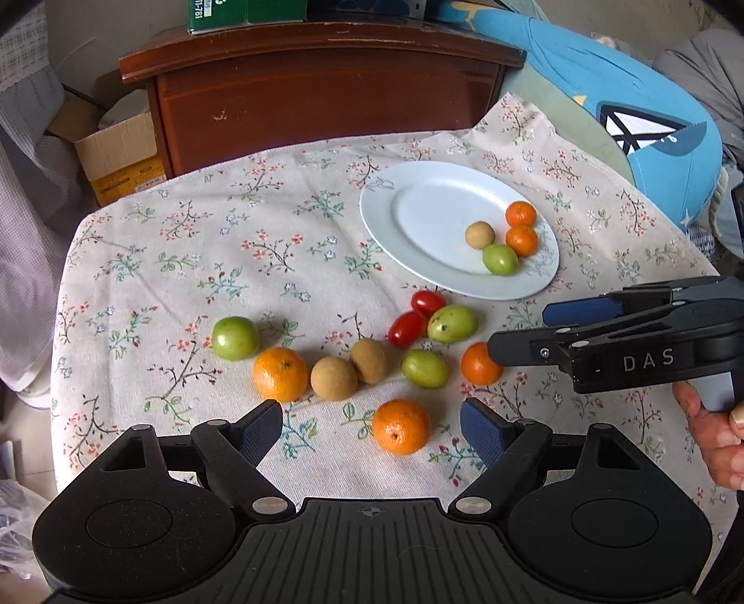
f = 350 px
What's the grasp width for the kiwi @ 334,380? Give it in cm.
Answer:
Something like 2.8 cm.
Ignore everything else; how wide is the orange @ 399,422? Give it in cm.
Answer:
Best guess: 3.3 cm.
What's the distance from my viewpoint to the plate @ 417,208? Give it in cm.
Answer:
I'd estimate 33.3 cm.
